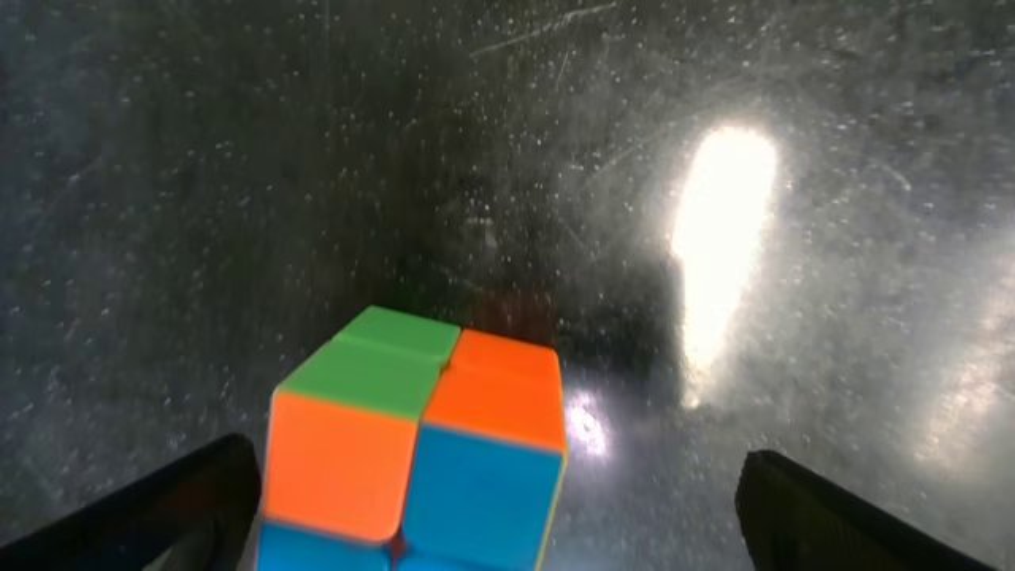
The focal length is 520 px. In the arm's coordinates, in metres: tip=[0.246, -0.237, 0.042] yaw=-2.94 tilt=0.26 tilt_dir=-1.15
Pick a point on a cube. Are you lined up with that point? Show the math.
Cube: pixel (424, 444)
Where the gripper would land: (506, 449)
Gap right in the image: about -0.013 m
Gap up in the image: about 0.007 m
Image right, in the arm's axes = (cos(yaw), sin(yaw)) = (cos(-2.94), sin(-2.94)) = (-0.980, -0.200)
Image up, in the arm's axes = (-sin(yaw), cos(yaw)) = (0.200, -0.980)
Move = gap right * image right + gap up * image up = -0.013 * (-0.980, -0.200) + 0.007 * (0.200, -0.980) = (0.014, -0.004) m
Target = tip + move = (0.246, -0.237) + (0.014, -0.004) = (0.260, -0.241) m
Distance to move = sqrt(0.014^2 + (-0.004)^2) = 0.015 m
Lined up (within 0.02 m)? 0.015 < 0.02, so yes
